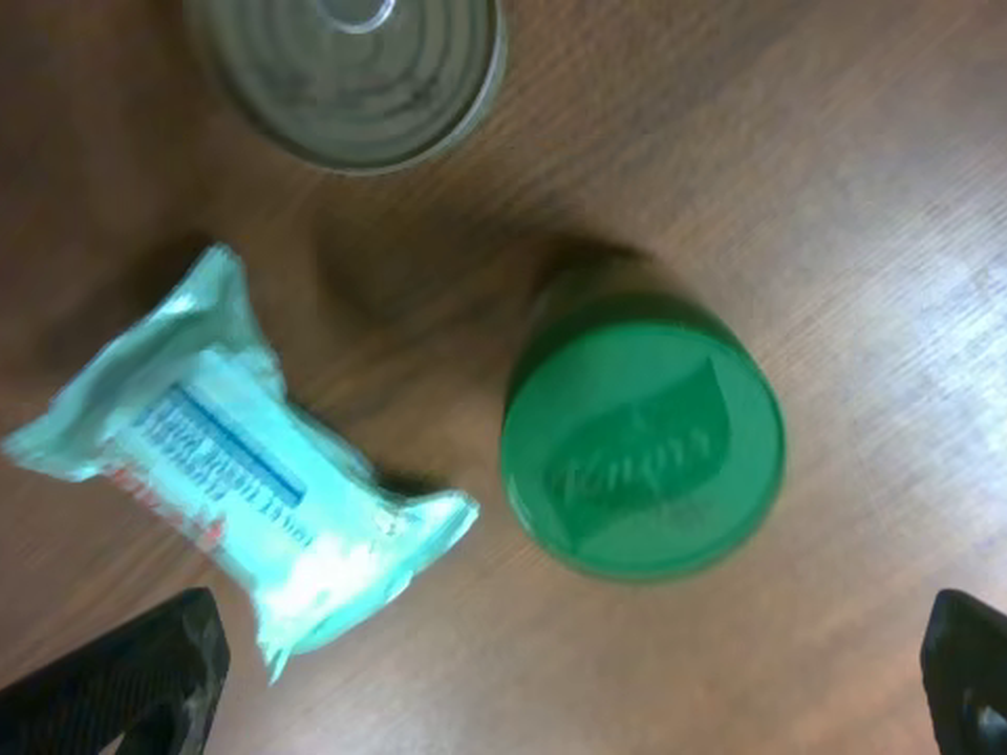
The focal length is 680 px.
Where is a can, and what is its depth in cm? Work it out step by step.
Pixel: (359, 80)
Opposite edges: (219, 87), (498, 87)
Span in pixels = 498 − 219 = 279 px
Actual span ≈ 7.2 cm
Distance from the camera = focal length × actual span / span in pixels = 680 × 7.2 / 279 = 17.5 cm
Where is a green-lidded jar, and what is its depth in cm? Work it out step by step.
Pixel: (643, 433)
Opposite edges: (513, 378), (781, 475)
Span in pixels = √((781 − 513)² + (475 − 378)²) = 285 px
Actual span ≈ 6.5 cm
Distance from the camera = focal length × actual span / span in pixels = 680 × 6.5 / 285 = 15.5 cm
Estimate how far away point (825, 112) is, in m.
0.207
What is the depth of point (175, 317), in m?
0.205
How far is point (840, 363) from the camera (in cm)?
23.6
